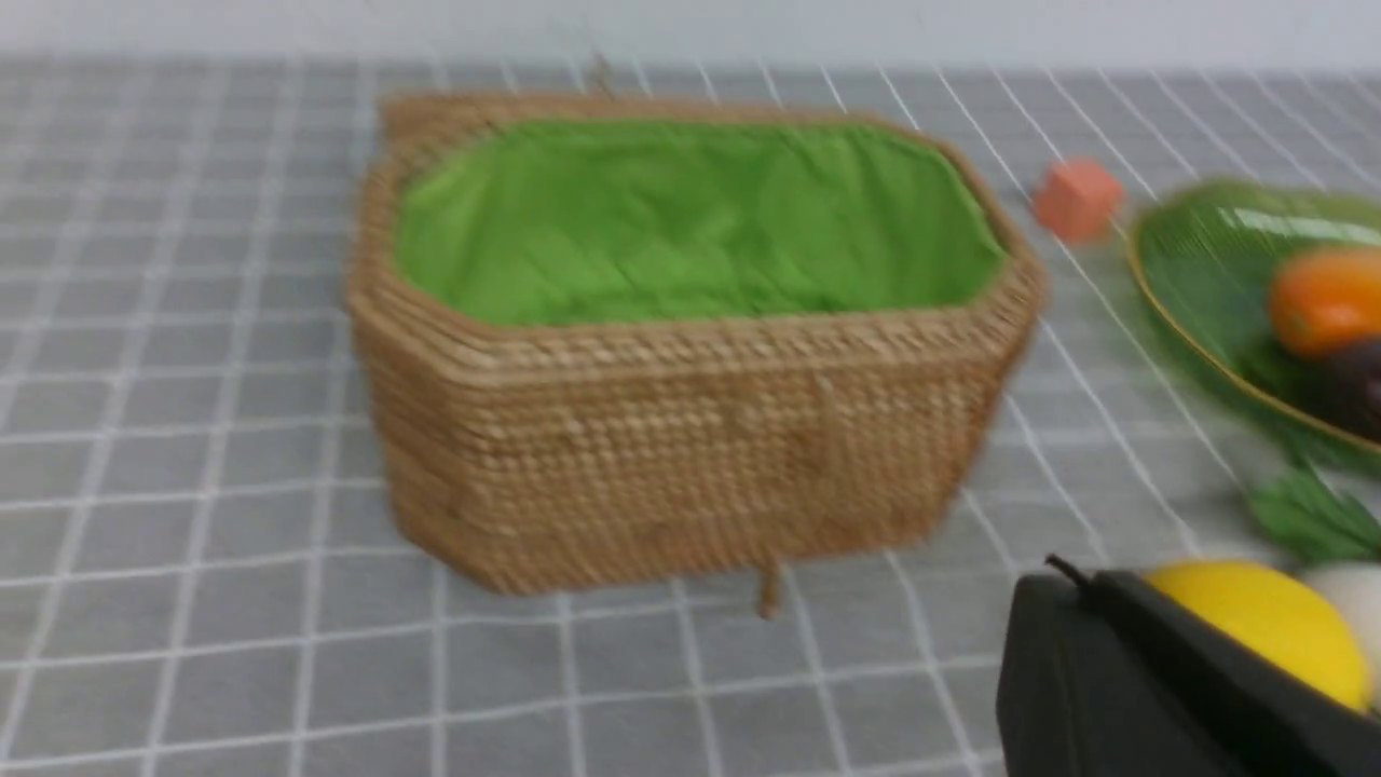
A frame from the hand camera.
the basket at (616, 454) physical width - 9.2in
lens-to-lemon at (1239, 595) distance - 13.6in
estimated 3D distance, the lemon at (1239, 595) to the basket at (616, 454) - 8.9in
